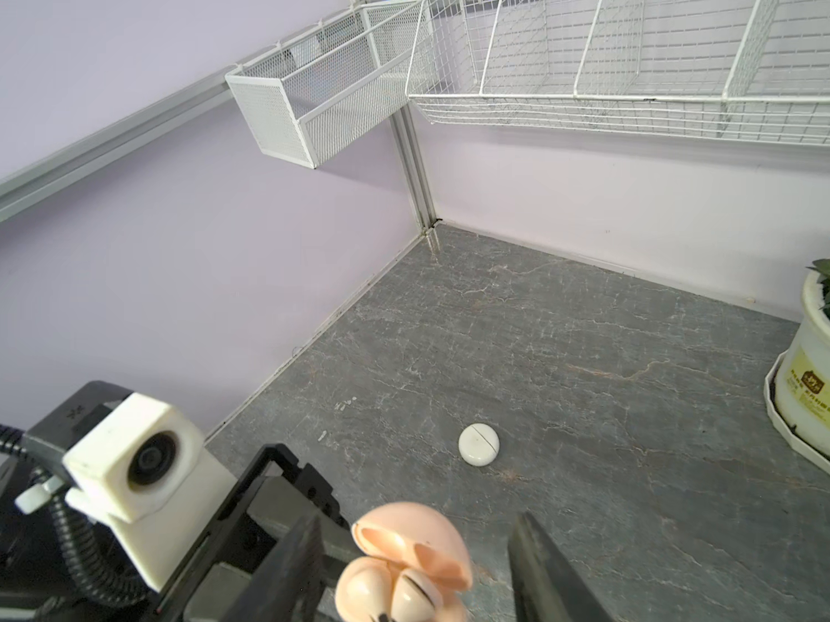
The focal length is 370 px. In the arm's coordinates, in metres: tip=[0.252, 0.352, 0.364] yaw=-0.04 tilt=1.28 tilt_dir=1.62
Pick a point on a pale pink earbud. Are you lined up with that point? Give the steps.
Pale pink earbud: at (417, 595)
Going straight down, the gripper lands at: (452, 587)
Offset right in the image: about -0.011 m
Offset up in the image: about -0.002 m
Image right, in the arm's axes = (cos(yaw), sin(yaw)) = (cos(-0.04), sin(-0.04)) = (0.999, -0.040)
Image up, in the arm's axes = (-sin(yaw), cos(yaw)) = (0.040, 0.999)
Move = offset right * image right + offset up * image up = -0.011 * (0.999, -0.040) + (-0.002) * (0.040, 0.999) = (-0.011, -0.002) m
Goal = tip + move = (0.252, 0.352) + (-0.011, -0.002) = (0.241, 0.350) m
Length of the move = sqrt((-0.011)^2 + (-0.002)^2) = 0.011 m
Lined up (within 0.02 m)? 0.011 < 0.02, so yes
